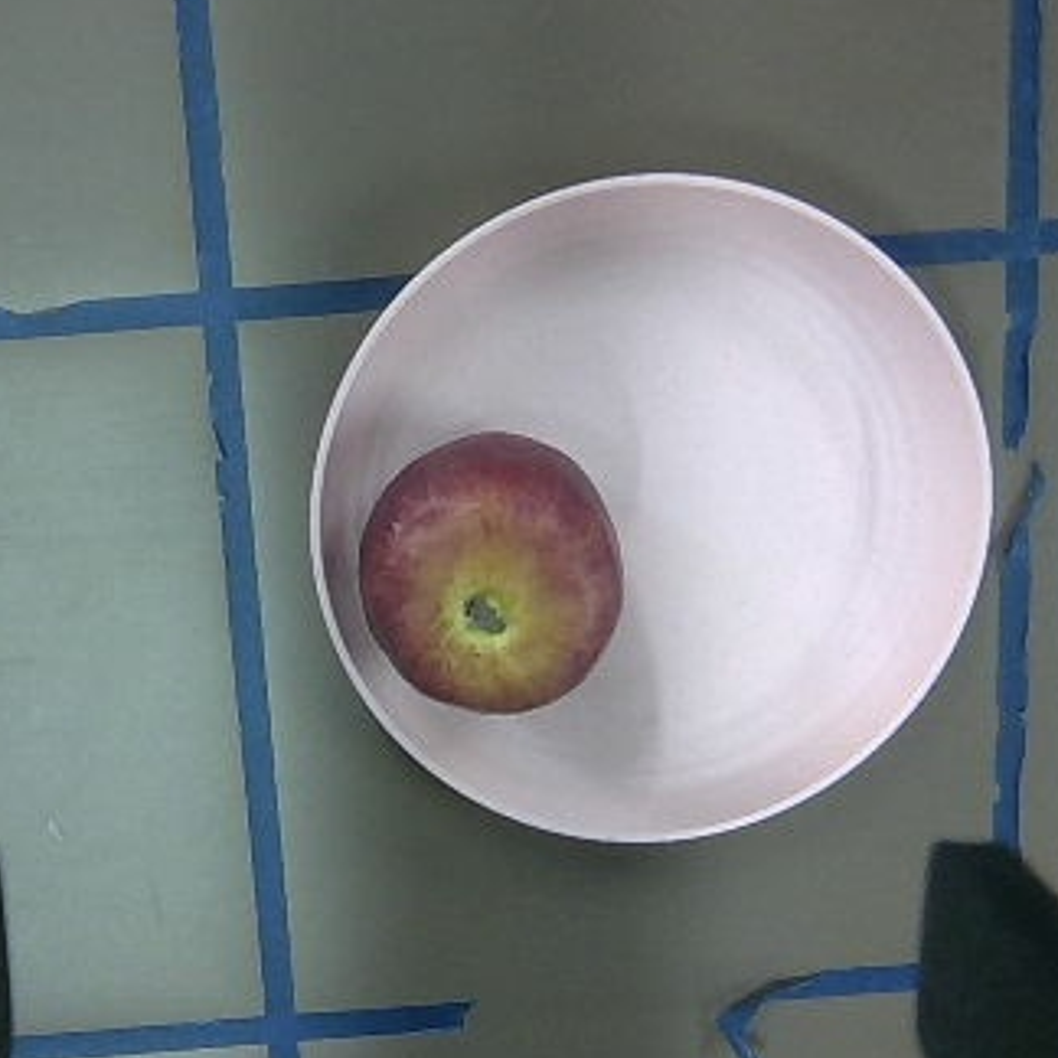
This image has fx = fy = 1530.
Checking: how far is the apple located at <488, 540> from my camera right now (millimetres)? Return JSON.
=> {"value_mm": 393}
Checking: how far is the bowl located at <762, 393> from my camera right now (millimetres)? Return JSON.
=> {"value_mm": 457}
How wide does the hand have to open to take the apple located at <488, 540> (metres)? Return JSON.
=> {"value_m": 0.068}
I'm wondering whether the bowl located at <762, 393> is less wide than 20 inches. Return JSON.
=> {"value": true}
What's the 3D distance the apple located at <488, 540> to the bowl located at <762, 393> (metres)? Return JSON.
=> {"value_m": 0.117}
